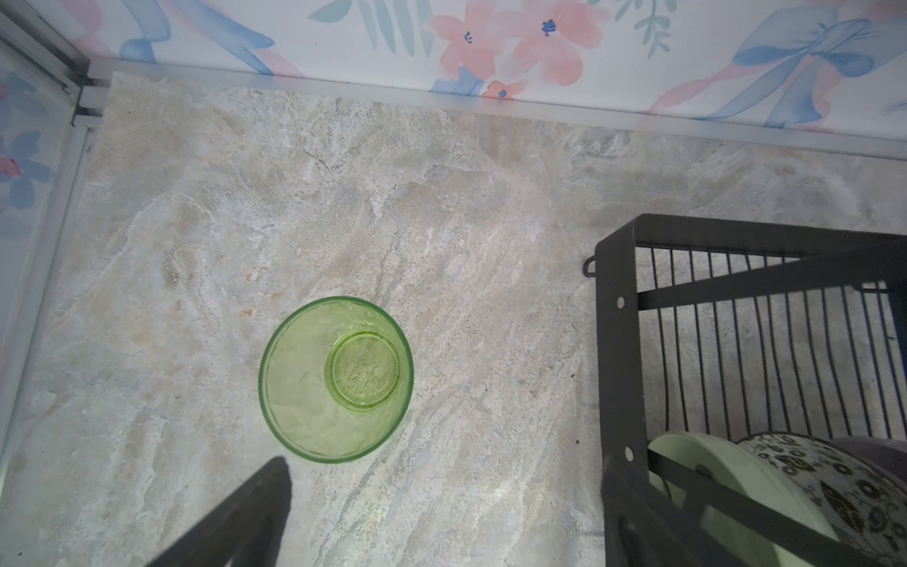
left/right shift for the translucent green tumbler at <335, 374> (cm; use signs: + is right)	-8.8
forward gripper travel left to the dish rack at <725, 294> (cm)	7.5
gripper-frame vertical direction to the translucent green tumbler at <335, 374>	down
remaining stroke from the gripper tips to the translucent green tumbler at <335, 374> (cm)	14.3
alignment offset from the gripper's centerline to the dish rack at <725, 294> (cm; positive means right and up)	13.8, 1.7
